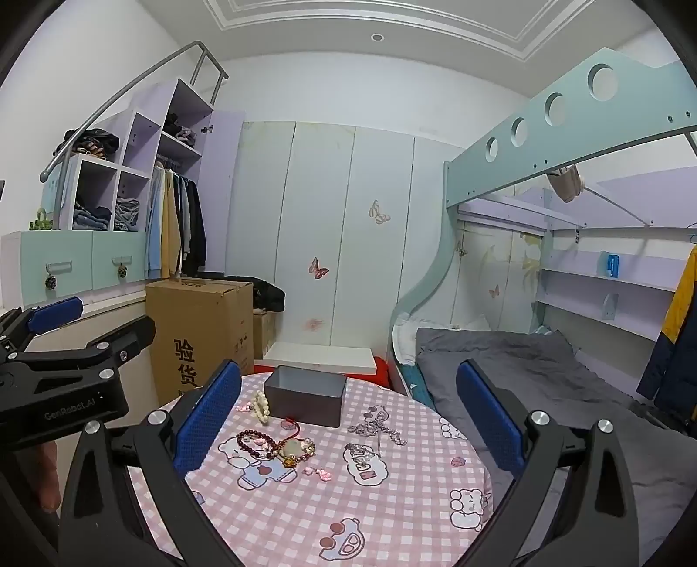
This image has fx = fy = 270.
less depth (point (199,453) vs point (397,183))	Point (199,453)
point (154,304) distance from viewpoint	0.96 meters
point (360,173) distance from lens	1.61 meters
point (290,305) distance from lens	1.70 meters
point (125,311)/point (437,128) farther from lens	Point (437,128)
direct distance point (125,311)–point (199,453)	1.18 meters
